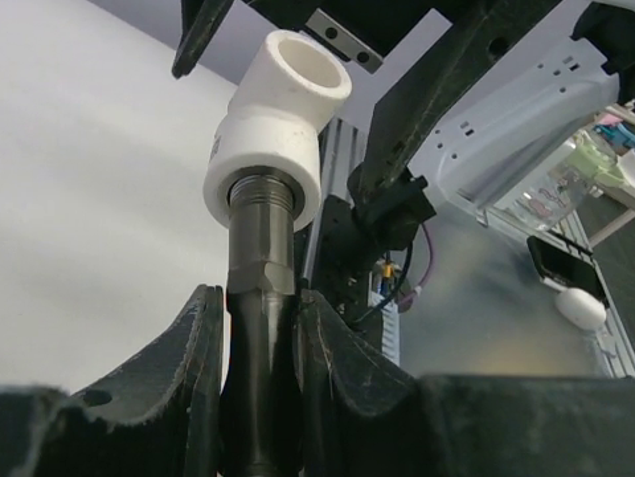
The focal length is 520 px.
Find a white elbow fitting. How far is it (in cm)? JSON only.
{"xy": [293, 88], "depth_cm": 16.8}
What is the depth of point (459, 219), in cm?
83.6
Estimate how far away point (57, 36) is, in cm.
63.7
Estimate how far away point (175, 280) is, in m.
0.49
